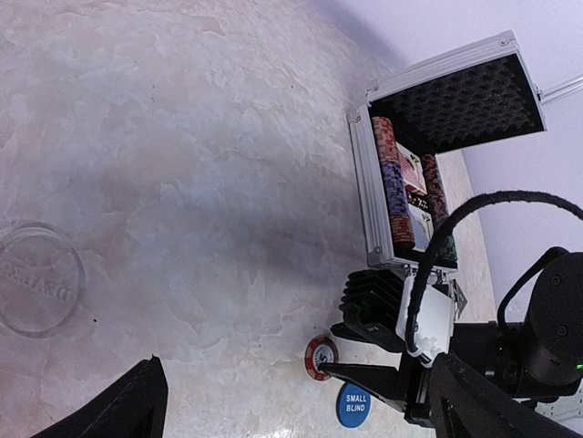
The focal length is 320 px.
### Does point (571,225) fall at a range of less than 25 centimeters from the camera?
nope

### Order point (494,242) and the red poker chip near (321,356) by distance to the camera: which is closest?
red poker chip near (321,356)

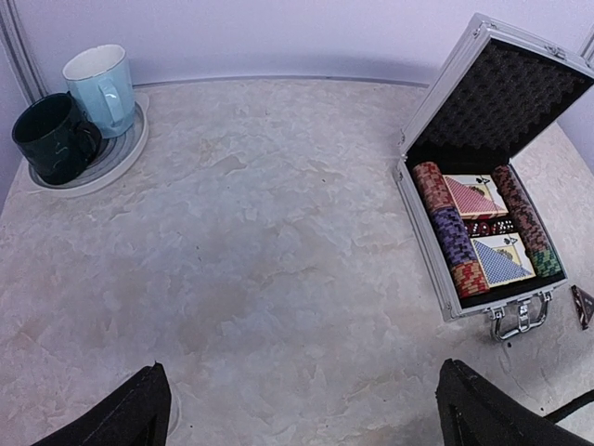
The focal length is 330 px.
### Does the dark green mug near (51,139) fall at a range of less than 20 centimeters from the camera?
nope

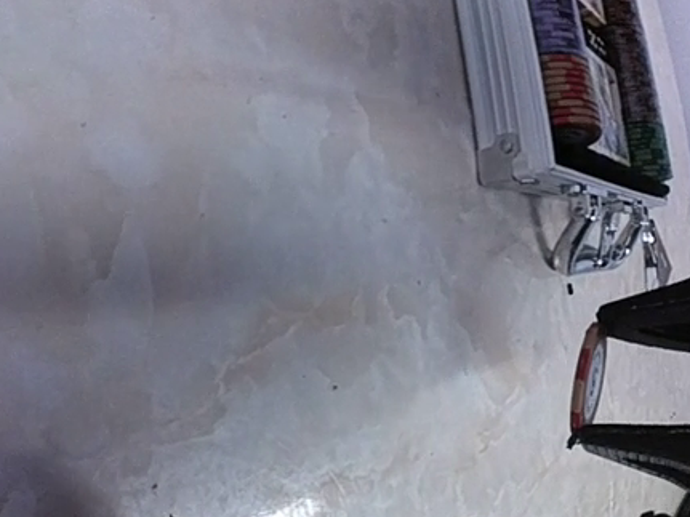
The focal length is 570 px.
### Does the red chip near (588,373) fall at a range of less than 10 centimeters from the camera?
nope

